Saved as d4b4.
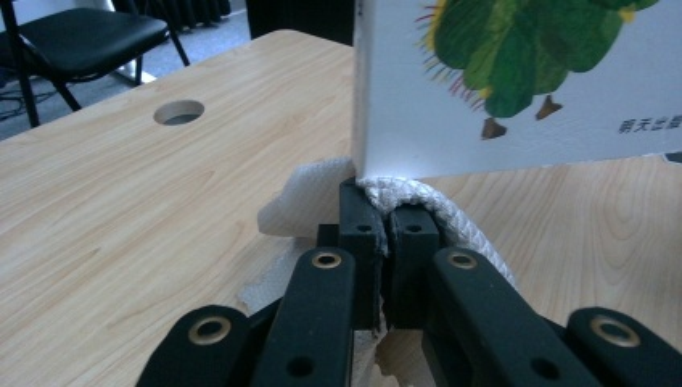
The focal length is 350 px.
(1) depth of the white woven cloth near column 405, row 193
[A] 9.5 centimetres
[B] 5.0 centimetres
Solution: A
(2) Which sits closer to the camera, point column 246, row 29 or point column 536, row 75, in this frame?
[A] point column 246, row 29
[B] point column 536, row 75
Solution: B
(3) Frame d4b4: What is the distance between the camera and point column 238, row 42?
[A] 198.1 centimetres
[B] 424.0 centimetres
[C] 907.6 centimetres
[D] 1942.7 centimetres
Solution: A
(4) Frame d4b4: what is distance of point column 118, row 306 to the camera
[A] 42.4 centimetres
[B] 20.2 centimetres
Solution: B
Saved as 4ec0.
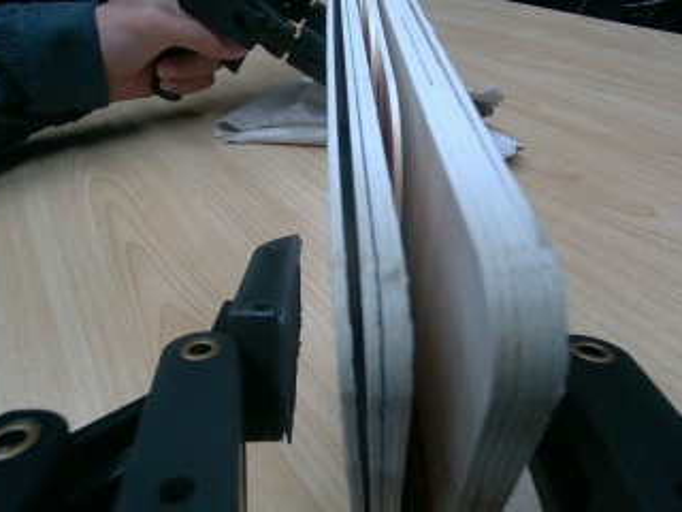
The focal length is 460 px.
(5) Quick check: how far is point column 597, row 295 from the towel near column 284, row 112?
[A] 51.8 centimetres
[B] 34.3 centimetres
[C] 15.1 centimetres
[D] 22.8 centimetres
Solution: D
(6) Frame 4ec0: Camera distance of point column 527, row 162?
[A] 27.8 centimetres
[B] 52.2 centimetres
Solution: A
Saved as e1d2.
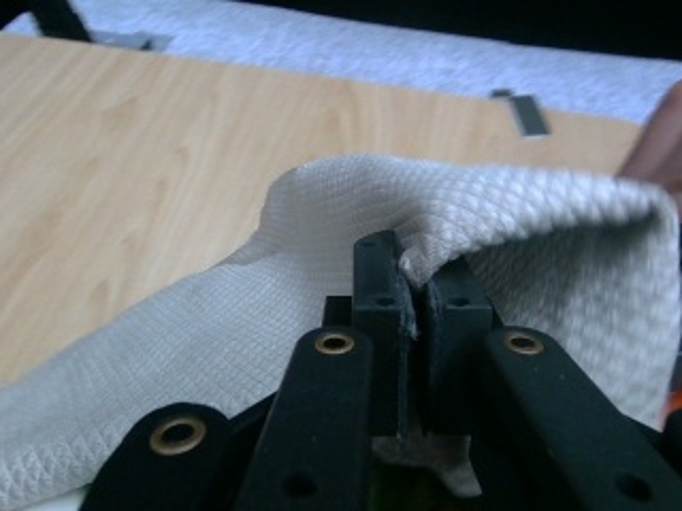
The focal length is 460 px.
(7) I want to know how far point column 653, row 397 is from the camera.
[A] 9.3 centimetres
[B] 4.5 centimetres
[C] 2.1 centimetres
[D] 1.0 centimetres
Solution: A
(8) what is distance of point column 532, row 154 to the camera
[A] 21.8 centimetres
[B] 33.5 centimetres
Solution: B
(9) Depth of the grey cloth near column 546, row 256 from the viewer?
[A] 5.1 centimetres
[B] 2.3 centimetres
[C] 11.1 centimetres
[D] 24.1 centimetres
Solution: C
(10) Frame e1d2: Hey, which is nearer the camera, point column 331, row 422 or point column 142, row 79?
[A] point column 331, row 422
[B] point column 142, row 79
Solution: A
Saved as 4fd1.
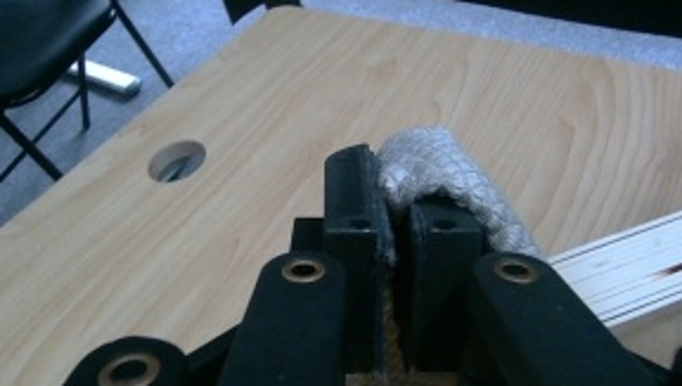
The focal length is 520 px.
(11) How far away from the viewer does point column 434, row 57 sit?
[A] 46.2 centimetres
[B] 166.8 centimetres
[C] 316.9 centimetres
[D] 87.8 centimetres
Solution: A
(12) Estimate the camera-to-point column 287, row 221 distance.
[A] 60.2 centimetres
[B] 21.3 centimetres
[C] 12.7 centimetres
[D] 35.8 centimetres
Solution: D
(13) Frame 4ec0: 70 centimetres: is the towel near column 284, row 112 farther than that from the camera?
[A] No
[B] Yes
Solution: A
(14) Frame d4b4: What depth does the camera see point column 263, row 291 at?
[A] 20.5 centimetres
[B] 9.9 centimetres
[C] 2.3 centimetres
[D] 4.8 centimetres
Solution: A
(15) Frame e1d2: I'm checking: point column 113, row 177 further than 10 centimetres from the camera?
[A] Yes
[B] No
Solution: A
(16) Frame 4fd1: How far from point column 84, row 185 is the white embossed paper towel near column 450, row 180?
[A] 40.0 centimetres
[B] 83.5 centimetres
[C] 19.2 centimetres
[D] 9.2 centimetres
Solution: A
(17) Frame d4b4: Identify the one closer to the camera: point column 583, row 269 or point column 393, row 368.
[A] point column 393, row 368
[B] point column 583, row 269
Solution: A
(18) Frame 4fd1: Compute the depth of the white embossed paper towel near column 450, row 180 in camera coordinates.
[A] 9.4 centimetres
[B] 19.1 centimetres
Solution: A
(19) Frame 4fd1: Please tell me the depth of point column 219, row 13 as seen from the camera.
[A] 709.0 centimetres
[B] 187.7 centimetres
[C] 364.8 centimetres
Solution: B
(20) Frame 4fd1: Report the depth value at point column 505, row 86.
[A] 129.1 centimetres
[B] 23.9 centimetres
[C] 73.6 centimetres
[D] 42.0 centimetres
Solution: D
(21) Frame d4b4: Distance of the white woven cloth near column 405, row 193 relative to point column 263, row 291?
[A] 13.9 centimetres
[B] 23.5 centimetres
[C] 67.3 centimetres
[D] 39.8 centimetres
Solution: A
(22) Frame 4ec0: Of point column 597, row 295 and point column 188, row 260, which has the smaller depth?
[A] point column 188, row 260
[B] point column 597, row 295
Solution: B
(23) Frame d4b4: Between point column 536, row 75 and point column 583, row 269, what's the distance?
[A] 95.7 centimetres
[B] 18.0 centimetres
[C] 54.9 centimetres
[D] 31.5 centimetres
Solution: B
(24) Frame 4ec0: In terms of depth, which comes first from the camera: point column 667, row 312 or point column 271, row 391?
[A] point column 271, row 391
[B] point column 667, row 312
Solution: A
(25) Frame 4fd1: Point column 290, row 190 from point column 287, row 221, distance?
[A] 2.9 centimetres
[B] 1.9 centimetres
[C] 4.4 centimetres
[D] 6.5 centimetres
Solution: A
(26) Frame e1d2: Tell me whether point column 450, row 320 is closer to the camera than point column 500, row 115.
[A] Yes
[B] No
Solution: A
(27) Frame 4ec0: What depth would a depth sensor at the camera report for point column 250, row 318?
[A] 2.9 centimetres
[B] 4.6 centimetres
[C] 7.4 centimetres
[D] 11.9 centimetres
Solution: C
